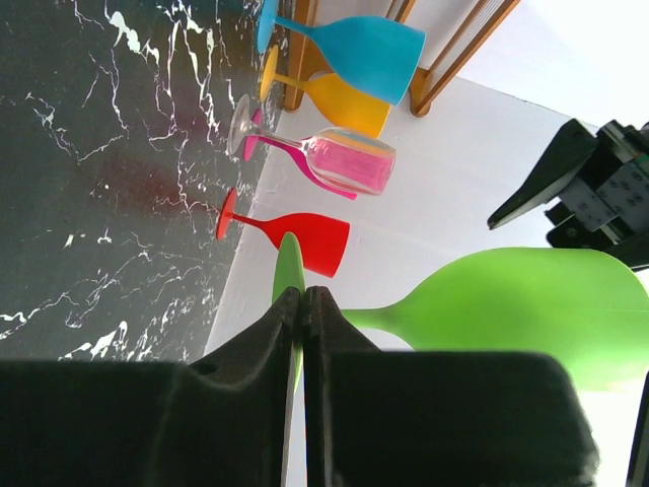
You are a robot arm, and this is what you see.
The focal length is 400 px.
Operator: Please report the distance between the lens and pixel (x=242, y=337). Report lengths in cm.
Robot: I'd say 9.3 centimeters.
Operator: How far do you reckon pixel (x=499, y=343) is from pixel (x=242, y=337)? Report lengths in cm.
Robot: My estimate is 13.5 centimeters.
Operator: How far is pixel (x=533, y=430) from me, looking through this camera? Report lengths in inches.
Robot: Depth: 1.2 inches.
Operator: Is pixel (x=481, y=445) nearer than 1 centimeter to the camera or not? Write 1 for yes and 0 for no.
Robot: 0
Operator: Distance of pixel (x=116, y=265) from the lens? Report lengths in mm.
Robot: 240 millimeters, roughly.
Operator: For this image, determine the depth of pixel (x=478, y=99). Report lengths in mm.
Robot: It's about 885 millimeters away.
